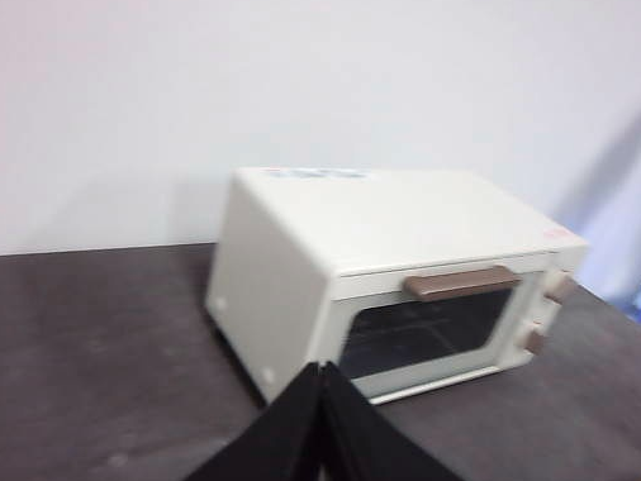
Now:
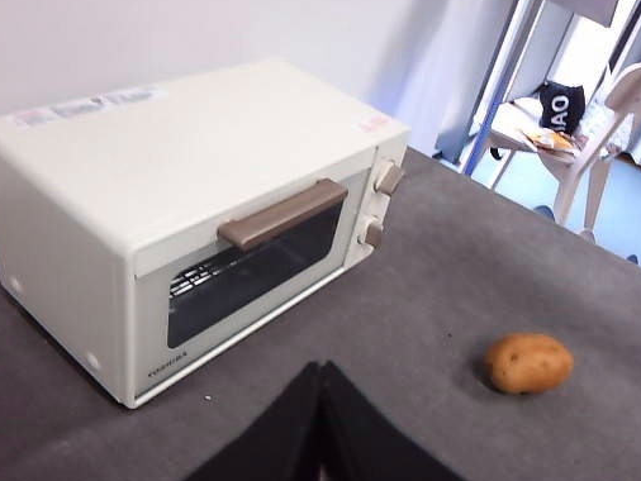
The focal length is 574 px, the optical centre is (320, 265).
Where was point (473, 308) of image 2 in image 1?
[628, 443]
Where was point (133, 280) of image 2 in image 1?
[329, 301]
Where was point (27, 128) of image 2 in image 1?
[268, 179]
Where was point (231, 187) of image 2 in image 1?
[420, 251]
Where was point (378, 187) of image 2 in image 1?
[547, 294]
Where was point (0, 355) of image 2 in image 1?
[189, 359]
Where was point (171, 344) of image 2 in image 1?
hidden
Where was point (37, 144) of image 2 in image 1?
[274, 191]
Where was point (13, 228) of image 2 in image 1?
[235, 254]
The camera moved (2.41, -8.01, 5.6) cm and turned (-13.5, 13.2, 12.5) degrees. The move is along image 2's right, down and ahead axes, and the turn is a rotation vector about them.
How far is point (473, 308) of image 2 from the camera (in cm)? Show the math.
Match in image 1: (628, 443)
Lens distortion: small
Corrected for the turn = (628, 443) rotated by (13.5, -13.2, -12.5) degrees = (481, 245)
Disparity in y = 245 - 308 = -63 px
Pixels from centre = 245 - 265 = -20 px
Depth = (focal length · move down - pixels from centre · move ahead) / disparity = (574 · (-8.01) - (-20) · 5.6) / (-63) = (-4597.74 - (-112)) / (-63) = -4485.74 / (-63) = 71.2 cm
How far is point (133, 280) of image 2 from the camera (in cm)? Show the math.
Match in image 1: (329, 301)
Lens distortion: small
Corrected for the turn = (329, 301) rotated by (13.5, -13.2, -12.5) degrees = (187, 176)
Disparity in y = 176 - 280 = -104 px
Pixels from centre = 176 - 265 = -89 px
Depth = (focal length · move down - pixels from centre · move ahead) / disparity = (574 · (-8.01) - (-89) · 5.6) / (-104) = (-4597.74 - (-498.4)) / (-104) = -4099.34 / (-104) = 39.4 cm
